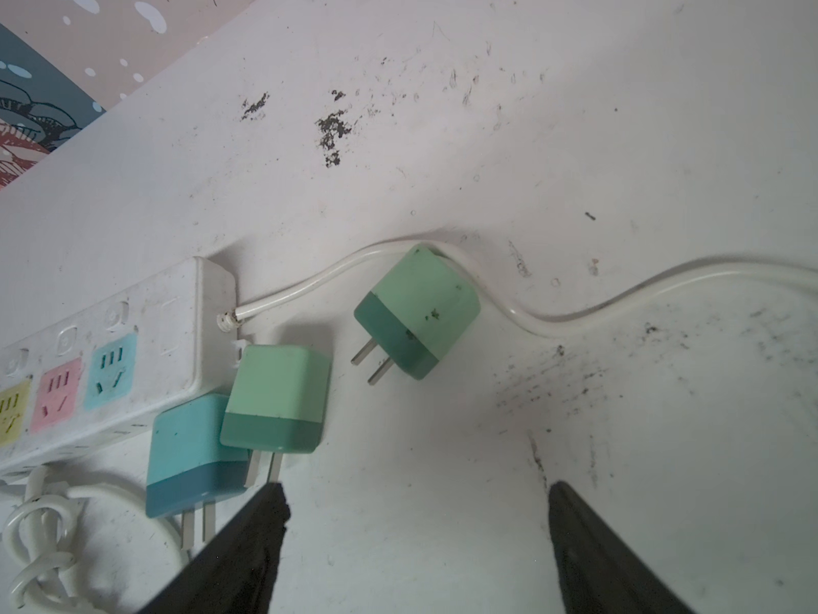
the power strip near (86, 367) left-right offset relative to the gripper = 7.5 in left
forward distance from the fingertips along the gripper's pointing direction to the power strip near (86, 367) = 4.1 in
